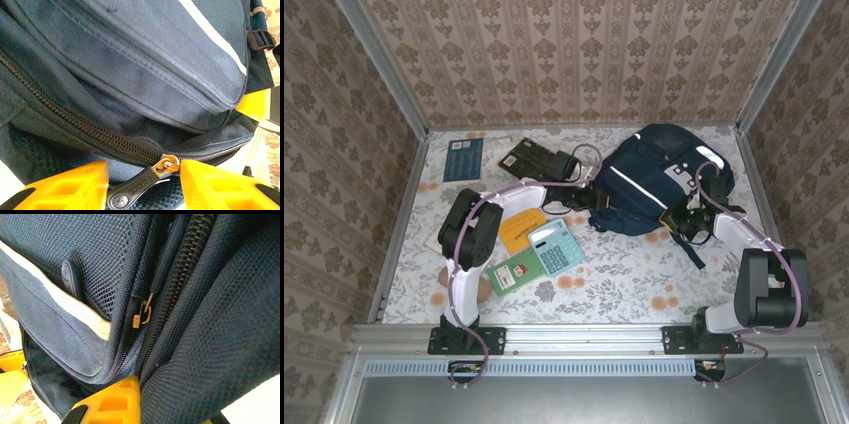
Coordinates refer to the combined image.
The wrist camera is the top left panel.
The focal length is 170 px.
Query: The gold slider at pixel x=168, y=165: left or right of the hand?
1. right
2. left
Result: 1
